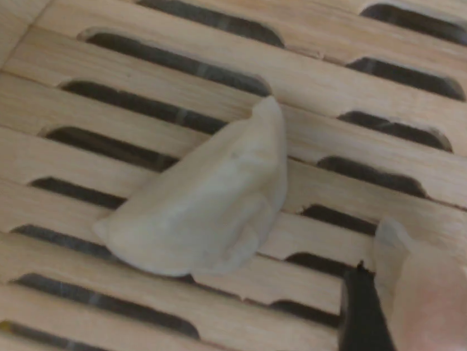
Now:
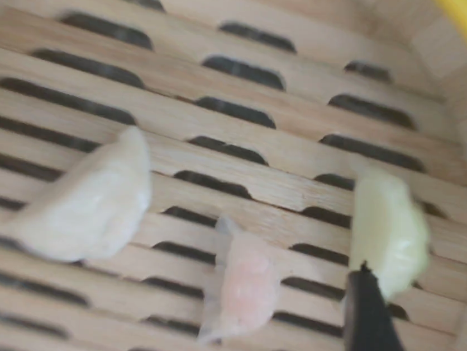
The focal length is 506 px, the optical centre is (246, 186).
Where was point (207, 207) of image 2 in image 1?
[363, 207]
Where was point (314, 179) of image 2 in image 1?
out of view
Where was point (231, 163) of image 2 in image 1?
[397, 148]
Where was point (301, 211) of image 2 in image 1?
out of view
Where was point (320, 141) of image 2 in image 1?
out of view
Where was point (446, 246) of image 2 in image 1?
out of view
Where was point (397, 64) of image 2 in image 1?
out of view
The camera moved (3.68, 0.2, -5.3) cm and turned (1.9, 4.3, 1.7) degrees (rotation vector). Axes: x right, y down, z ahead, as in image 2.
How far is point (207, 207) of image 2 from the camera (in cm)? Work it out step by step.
In image 1: (363, 207)
Lens distortion: small
Corrected for the turn = (363, 207) rotated by (-1.9, -4.3, -1.7) degrees = (325, 221)
Parallax in x = 325 - 207 = 118 px
Pixels from centre = 325 - 246 = 79 px
Depth = (focal length * move right - pixels from centre * move ahead) / parallax = (506 * 3.68 - 79 * (-5.3)) / 118 = (1862.08 - (-418.7)) / 118 = 2280.78 / 118 = 19.3 cm
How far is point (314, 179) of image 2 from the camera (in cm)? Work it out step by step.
In image 1: out of view, so can't triangulate
Depth ~ 19.9 cm
